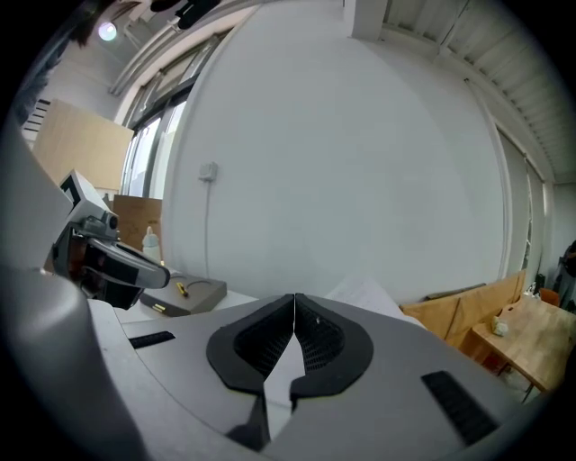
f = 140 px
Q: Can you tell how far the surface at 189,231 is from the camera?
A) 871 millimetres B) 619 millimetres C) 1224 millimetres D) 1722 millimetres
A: B) 619 millimetres
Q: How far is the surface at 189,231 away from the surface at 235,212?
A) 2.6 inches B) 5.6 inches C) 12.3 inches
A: C) 12.3 inches
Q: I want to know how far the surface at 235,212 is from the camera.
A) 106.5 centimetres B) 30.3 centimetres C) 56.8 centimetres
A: C) 56.8 centimetres
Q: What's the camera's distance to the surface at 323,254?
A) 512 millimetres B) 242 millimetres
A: A) 512 millimetres
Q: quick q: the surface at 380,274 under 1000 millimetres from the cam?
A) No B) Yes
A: B) Yes
